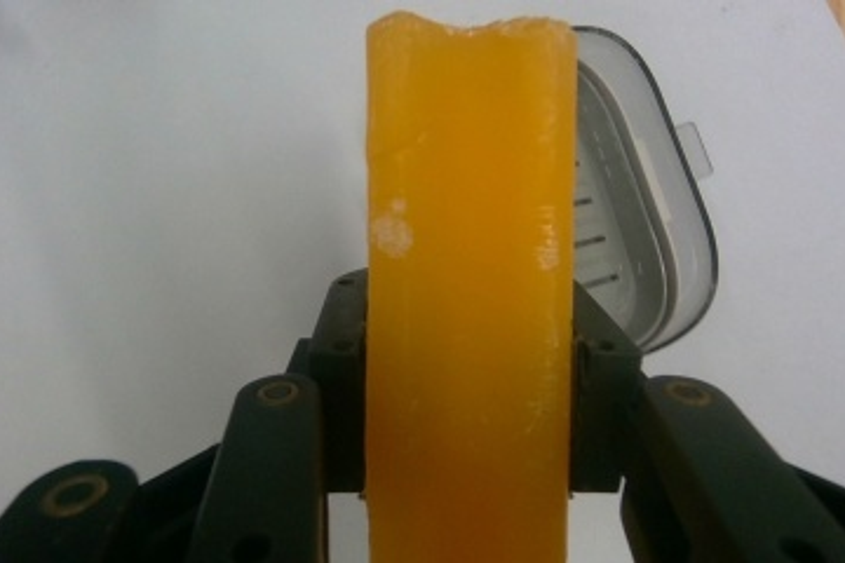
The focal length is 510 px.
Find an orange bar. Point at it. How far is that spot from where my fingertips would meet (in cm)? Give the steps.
Where the fingertips would meet: at (447, 310), depth ≈ 11.2 cm
Orange bar: at (472, 92), depth ≈ 7.3 cm
Forward = object depth − fingertip depth = 7.3 − 11.2 = -3.9 cm
Right of the fingertips ≈ 0.1 cm
Down from the fingertips ≈ -3.4 cm
Distance = √(forward² + right² + down²) = √((-3.9)² + 0.1² + (-3.4)²) = 5.2 cm
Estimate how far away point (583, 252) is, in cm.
19.9
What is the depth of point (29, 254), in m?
0.214
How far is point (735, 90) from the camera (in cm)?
24.9
